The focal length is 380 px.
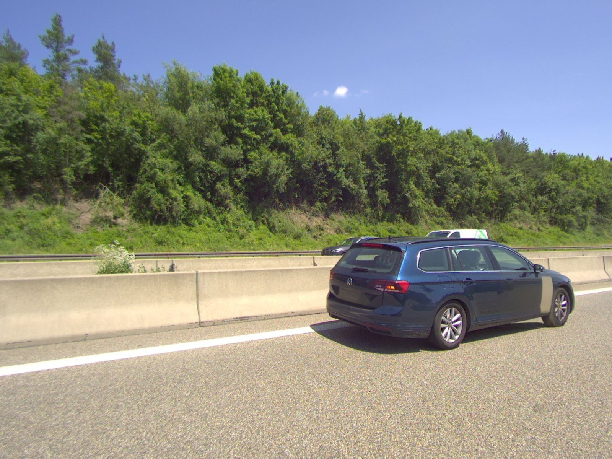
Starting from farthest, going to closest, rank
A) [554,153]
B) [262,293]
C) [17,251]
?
[554,153] → [17,251] → [262,293]

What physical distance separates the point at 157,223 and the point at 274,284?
28.1 metres

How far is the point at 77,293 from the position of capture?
17.1ft

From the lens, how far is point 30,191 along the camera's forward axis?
29.6 metres

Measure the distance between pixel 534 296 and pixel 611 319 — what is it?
2.03 meters

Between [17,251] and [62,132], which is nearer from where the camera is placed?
[17,251]

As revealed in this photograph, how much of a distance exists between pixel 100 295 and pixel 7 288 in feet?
3.50

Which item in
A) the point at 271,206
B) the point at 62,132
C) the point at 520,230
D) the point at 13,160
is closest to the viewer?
the point at 13,160

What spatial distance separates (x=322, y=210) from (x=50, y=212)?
85.5 feet

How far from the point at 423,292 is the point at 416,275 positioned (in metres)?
0.21

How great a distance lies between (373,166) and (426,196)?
1195 cm

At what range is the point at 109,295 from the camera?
211 inches

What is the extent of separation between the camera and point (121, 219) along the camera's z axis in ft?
102

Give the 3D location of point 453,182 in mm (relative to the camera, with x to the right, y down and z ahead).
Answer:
(20658, -6355, 53229)

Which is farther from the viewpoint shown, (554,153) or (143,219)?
(554,153)

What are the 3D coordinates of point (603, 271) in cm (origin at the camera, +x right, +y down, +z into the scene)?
(1026, 138, 1311)

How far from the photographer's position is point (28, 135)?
2830 cm

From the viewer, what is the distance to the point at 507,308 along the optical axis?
5.64 meters

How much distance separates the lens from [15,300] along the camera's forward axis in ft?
15.8

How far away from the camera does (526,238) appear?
56.4 m

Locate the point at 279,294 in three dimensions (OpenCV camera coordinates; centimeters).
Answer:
(-49, 113, 678)

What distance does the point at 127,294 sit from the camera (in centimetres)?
549

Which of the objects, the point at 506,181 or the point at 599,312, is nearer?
the point at 599,312
